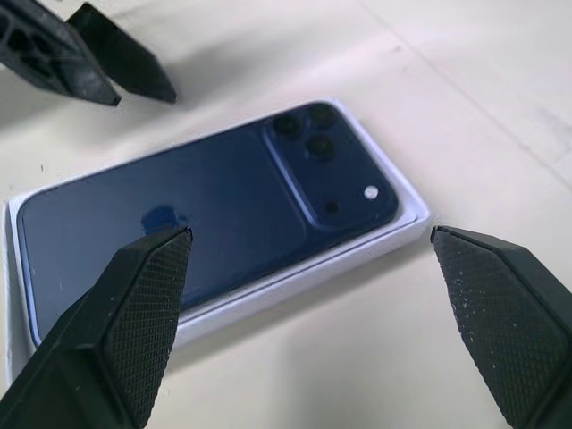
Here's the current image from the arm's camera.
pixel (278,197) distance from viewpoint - 16cm.
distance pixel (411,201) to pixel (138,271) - 13cm.
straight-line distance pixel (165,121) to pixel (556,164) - 25cm.
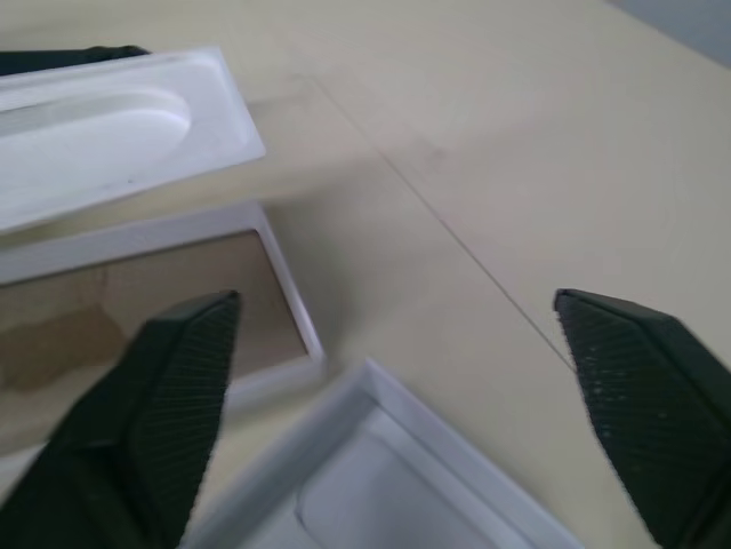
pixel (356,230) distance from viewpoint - 27cm.
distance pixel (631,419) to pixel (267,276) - 18cm.
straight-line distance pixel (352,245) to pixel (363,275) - 2cm.
